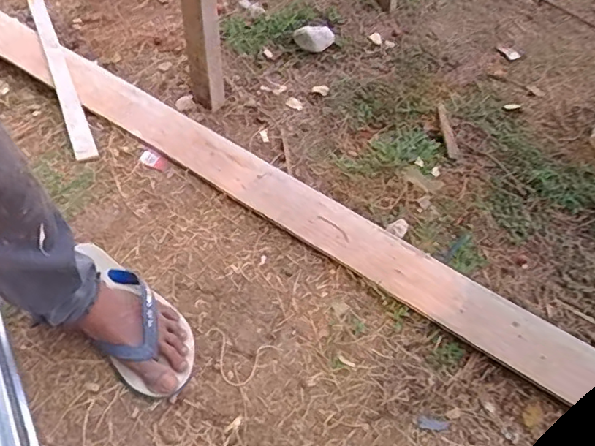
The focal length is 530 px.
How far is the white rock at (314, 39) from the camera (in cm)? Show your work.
Opposite edges: (292, 38), (335, 37)
Real size: about 9.2 cm
Apparent size = sqrt((335 - 292)^2 + (38 - 37)^2) = 43 px
Depth = focal length * real size / apparent size = 530 * 9.2 / 43 = 113.4 cm
